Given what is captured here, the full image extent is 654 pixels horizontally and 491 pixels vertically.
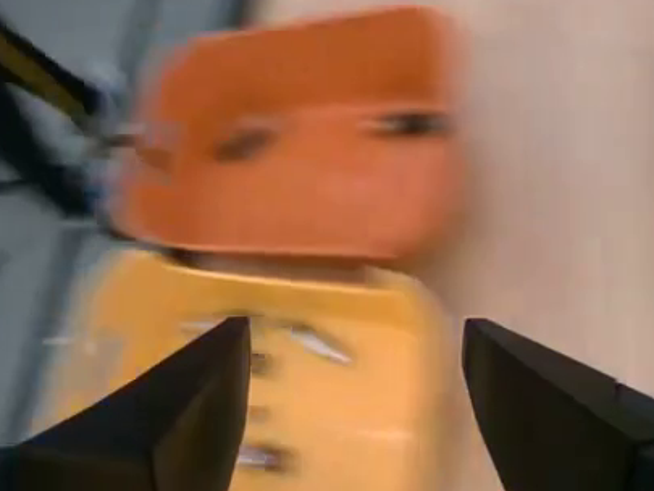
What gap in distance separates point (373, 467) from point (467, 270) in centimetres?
12.3

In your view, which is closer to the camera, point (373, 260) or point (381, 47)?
point (373, 260)

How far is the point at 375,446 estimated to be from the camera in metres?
0.290

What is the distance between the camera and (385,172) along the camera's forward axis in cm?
34.3

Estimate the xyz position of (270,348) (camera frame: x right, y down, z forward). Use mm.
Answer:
(-36, 65, 329)

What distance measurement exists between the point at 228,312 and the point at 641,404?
0.990 feet

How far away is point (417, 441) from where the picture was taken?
28.3cm

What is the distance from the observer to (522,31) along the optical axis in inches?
13.47

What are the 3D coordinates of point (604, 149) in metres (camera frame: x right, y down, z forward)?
(0.159, -0.055, 0.299)

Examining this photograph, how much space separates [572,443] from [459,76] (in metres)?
0.315

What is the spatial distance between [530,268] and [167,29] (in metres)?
1.655

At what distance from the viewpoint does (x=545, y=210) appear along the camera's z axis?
301 millimetres

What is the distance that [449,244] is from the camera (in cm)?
31.4

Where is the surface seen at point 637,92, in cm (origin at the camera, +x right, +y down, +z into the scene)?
(17.9, -8.8, 30.3)

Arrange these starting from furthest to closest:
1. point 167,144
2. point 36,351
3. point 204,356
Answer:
1. point 36,351
2. point 167,144
3. point 204,356

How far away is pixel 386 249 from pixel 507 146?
3.82 inches

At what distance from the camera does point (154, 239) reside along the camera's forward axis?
0.311 metres

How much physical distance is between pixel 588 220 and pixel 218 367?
26.8 cm

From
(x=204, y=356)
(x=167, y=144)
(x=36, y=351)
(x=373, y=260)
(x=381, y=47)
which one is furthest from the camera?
(x=36, y=351)

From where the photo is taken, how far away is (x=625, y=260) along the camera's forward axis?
0.277 m

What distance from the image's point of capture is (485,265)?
303 millimetres

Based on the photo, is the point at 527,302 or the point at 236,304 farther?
the point at 236,304

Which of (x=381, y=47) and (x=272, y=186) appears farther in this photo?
(x=272, y=186)
